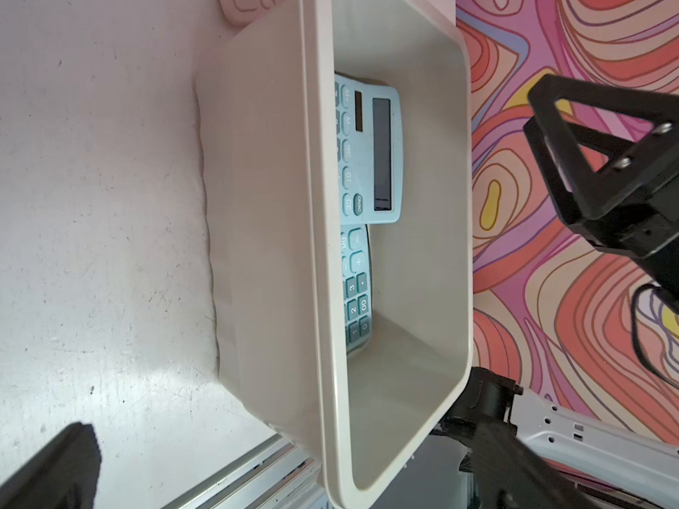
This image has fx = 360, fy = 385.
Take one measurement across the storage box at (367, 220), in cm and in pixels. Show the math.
Physical size ~ 22.9 cm
Edges: (208, 224), (471, 219)
Apparent size = sqrt((471 - 208)**2 + (224 - 219)**2) = 263 px
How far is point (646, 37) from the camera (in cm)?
55.9
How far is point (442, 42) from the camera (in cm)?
28.5
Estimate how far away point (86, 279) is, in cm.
22.4
